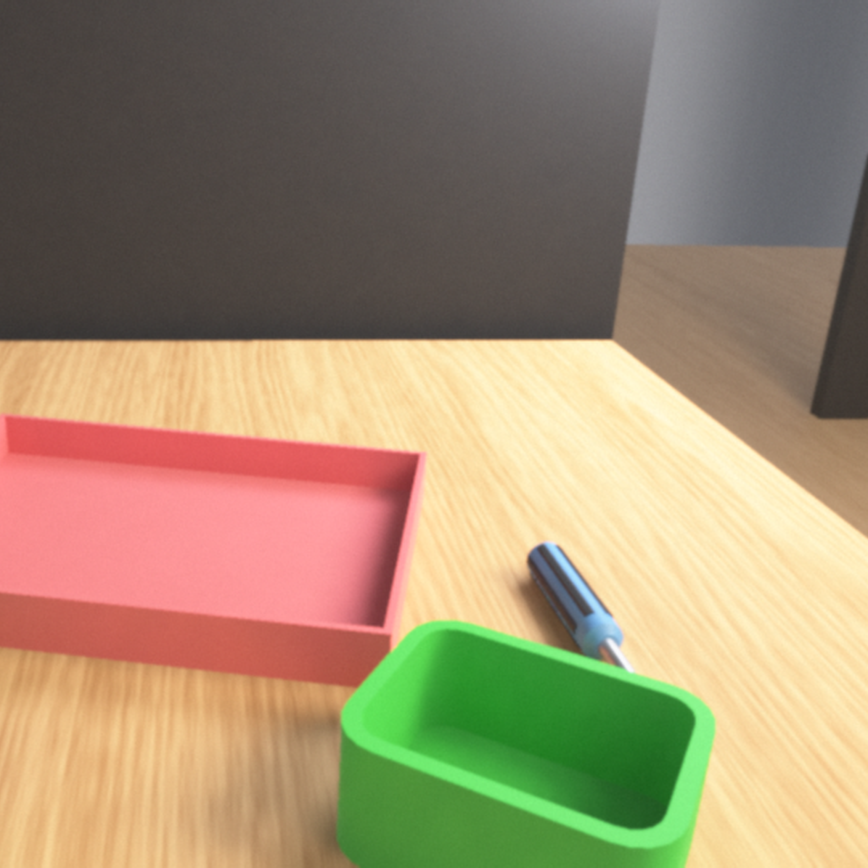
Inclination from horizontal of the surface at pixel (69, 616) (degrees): 90
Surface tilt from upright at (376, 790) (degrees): 0
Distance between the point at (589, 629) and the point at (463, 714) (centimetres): 6.7
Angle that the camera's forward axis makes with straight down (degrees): 68
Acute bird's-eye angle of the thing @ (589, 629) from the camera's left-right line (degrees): 76
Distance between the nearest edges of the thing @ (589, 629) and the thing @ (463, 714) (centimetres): 2.8
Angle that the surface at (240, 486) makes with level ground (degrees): 0
